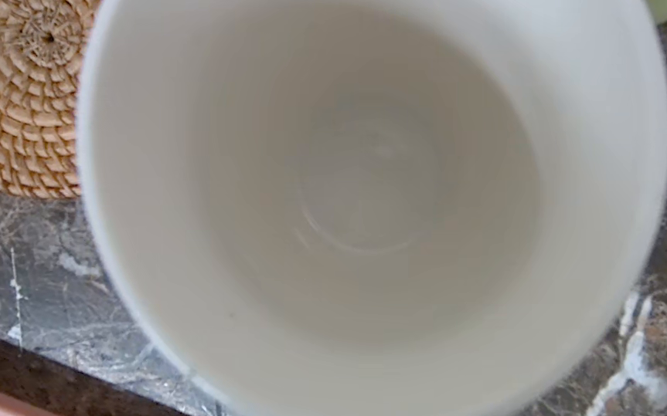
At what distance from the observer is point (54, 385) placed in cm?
20.6

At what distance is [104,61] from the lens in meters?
0.071

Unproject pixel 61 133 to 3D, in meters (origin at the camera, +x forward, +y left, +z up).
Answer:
(0.189, 0.093, 0.025)

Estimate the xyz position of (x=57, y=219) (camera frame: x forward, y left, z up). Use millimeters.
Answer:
(199, 98, -3)

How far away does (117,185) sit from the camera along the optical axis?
0.242 ft

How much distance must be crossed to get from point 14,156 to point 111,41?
14.5 centimetres

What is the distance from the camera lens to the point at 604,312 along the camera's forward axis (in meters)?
0.065

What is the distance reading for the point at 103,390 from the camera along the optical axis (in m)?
0.204

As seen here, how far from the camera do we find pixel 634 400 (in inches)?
7.20

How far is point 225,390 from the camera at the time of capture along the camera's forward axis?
69mm

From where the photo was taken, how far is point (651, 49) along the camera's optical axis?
0.063 m

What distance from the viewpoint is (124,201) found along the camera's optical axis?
0.244ft

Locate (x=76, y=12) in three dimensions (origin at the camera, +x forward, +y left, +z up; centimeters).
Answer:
(18.4, 8.8, 6.5)
